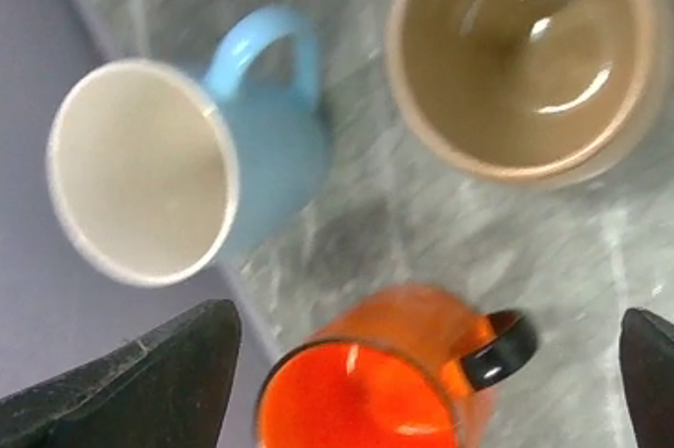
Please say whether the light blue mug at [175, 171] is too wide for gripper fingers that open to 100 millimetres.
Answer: no
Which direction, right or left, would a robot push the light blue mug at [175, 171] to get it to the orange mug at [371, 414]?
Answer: right
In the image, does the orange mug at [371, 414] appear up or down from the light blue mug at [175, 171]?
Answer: down
